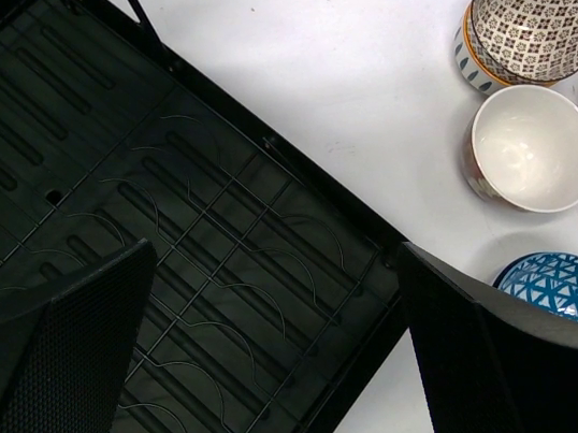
Operator: From the camera's view, to reach the blue-patterned bowl at (563, 283), which way must the dish rack at (92, 143) travel horizontally?
Robot: right
Operator: In screen terms, is the dish rack at (92, 143) up or down from the blue-patterned bowl at (563, 283)?
Robot: up
